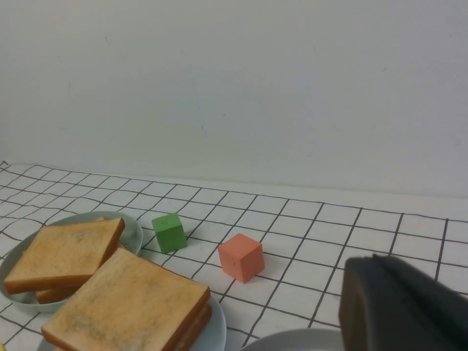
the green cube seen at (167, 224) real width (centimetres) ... 3.5
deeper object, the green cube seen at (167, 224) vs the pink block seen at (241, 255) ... green cube
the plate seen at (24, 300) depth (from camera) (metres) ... 0.519
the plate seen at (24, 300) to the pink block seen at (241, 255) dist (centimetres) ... 25.9
